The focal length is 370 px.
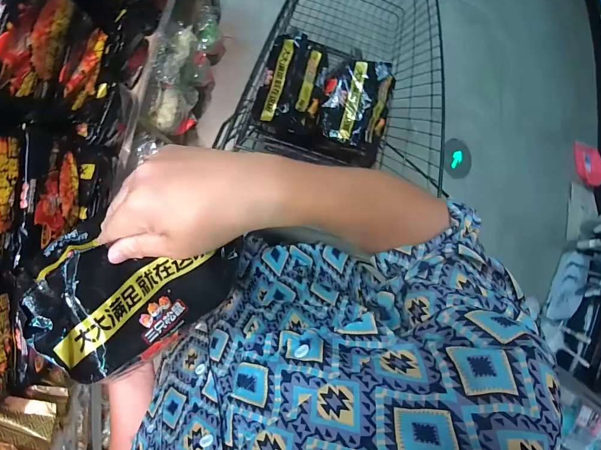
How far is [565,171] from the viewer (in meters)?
1.720

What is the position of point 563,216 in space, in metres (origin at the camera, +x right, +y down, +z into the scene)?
(1.487, -0.073, 1.683)

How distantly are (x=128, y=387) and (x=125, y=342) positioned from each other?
19.5 cm

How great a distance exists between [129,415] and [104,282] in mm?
253

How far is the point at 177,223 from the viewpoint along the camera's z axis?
0.234 meters

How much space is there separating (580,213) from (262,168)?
229.3 cm

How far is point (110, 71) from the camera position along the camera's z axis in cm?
52.0

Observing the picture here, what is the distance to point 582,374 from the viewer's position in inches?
61.99

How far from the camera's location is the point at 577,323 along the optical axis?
1.793 meters

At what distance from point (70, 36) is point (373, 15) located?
890 millimetres

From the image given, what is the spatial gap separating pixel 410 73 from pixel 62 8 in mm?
821

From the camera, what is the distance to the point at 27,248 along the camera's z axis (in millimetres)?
395

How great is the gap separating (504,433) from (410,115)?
2.677 ft

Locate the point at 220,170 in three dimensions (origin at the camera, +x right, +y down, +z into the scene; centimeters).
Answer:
(-5.3, -3.7, 24.1)

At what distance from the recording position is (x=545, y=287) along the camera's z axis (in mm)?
1747

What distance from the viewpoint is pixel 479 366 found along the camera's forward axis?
18.6 cm

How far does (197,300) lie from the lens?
313 millimetres

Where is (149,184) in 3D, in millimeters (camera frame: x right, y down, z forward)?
(-99, -28, 228)

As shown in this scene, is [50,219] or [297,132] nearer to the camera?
[50,219]
